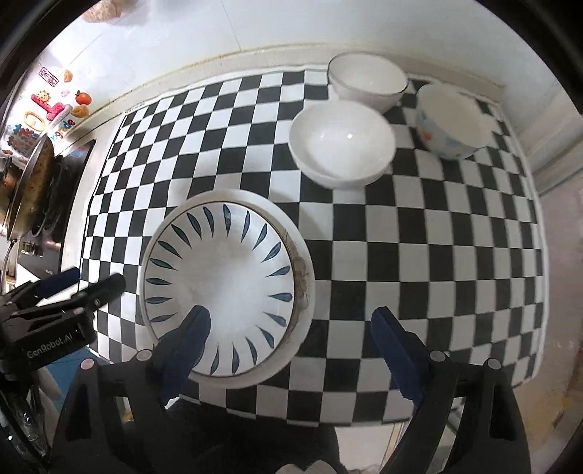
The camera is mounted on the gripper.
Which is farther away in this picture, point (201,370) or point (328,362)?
point (328,362)
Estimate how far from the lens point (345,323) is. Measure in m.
0.241 m
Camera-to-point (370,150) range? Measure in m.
0.261 m
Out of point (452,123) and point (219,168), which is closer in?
point (452,123)
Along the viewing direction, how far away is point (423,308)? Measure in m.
0.233 m
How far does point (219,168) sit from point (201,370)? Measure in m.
0.259 m
